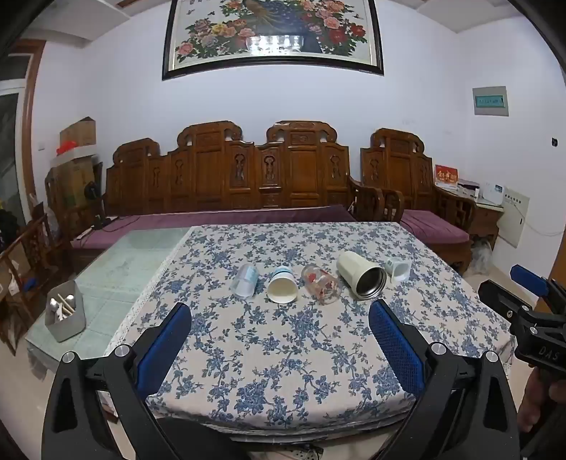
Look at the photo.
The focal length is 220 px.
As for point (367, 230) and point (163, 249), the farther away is point (367, 230).
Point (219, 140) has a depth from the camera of 59.6 inches.
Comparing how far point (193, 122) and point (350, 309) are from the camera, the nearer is point (350, 309).
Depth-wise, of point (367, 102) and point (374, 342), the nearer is point (374, 342).
